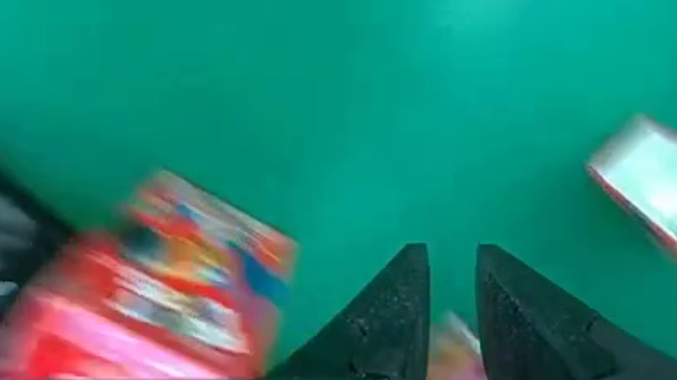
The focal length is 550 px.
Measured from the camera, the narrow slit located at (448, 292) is 316 mm away.
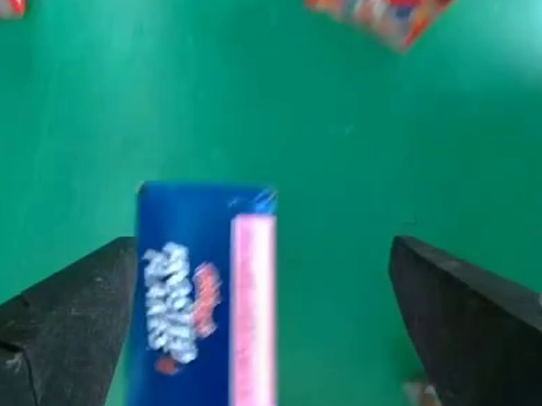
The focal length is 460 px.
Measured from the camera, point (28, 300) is 70 mm away.
